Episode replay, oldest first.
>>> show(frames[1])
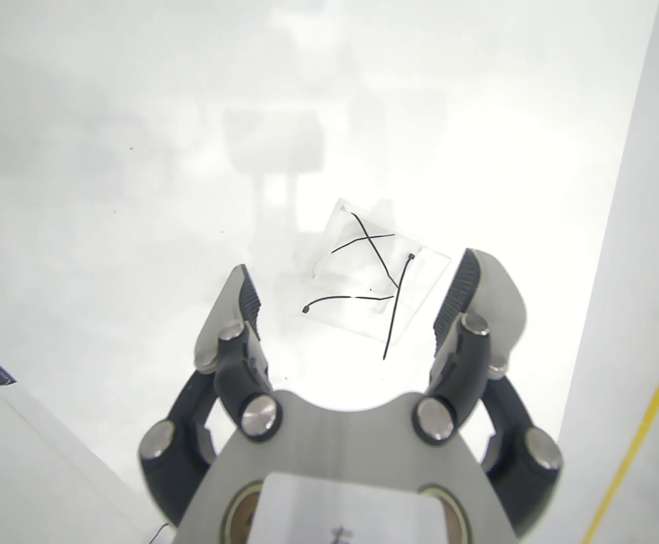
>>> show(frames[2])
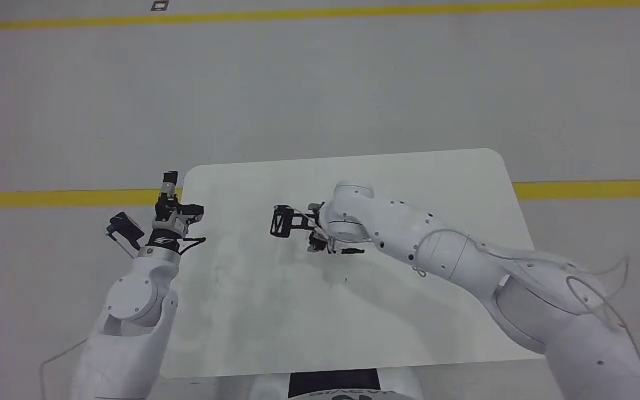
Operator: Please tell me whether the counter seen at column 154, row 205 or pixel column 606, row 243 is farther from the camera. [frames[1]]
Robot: Pixel column 606, row 243
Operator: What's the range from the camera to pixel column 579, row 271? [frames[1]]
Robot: 25.2 centimeters
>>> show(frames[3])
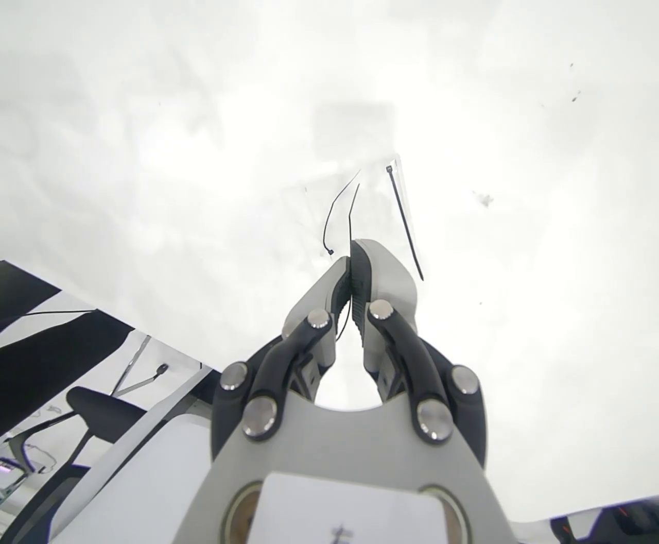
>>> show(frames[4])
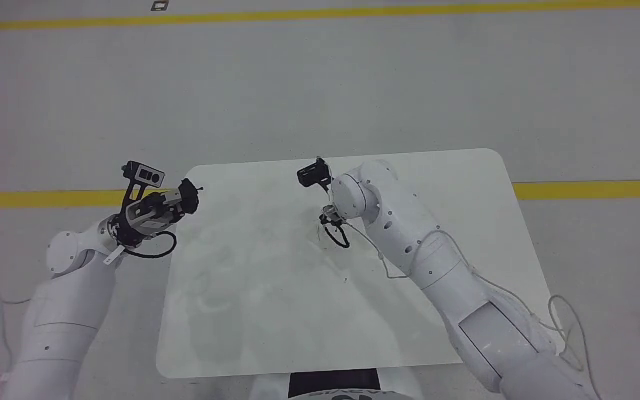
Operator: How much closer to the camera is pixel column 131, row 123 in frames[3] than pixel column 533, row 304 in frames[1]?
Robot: 4.5 centimeters
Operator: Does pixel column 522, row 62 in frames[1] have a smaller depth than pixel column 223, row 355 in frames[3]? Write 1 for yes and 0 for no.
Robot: 1
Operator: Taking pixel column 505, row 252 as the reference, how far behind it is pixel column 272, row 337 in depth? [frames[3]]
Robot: 10.1 centimeters
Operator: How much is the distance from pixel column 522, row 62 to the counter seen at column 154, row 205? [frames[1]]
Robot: 30.5 centimeters
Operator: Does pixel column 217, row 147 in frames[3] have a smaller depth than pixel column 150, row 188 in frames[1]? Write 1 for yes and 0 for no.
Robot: 0
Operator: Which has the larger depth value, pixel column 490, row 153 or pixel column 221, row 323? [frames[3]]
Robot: Pixel column 221, row 323
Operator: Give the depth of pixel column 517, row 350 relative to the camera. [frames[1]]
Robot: 28.4 centimeters
